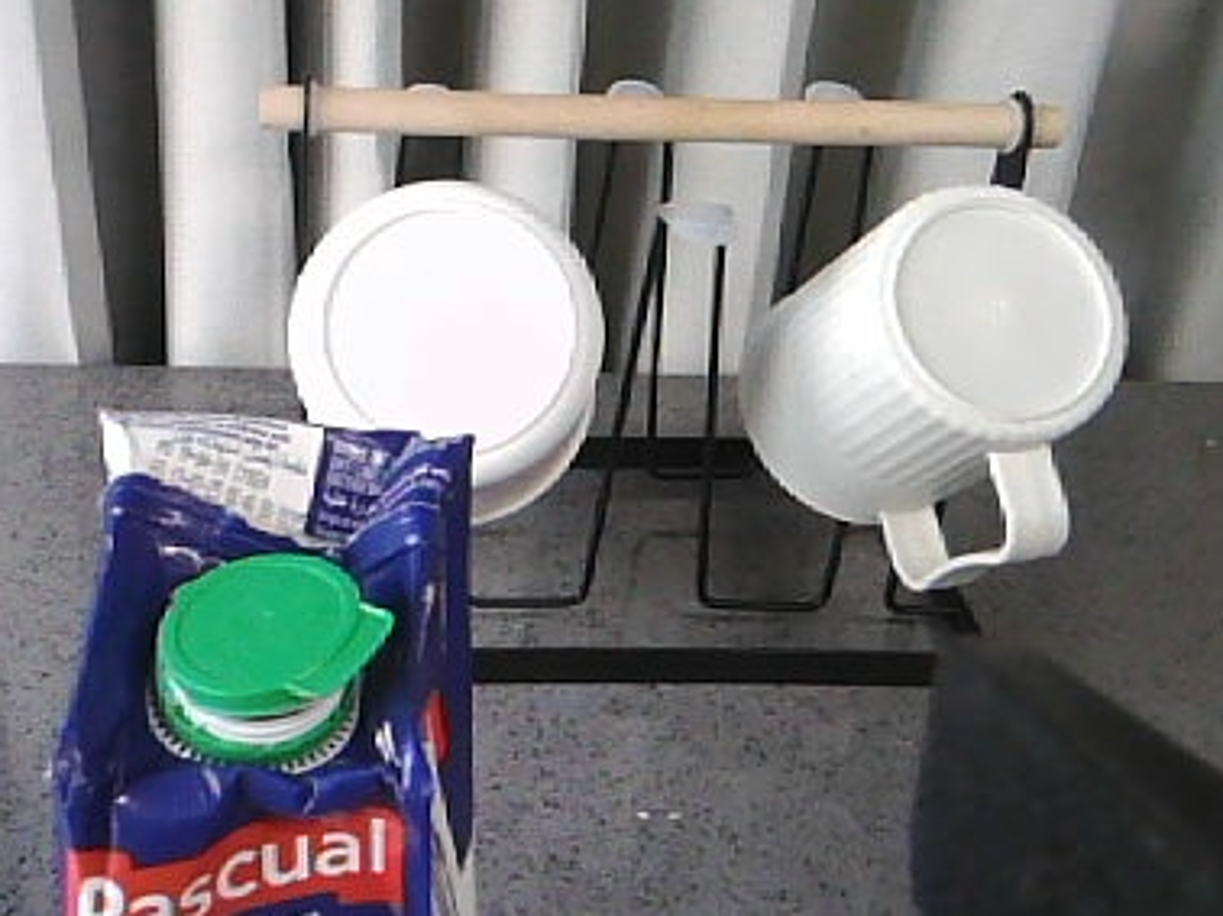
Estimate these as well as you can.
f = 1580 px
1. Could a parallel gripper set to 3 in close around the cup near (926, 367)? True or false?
false
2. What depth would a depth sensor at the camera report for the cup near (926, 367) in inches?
about 16.7 in
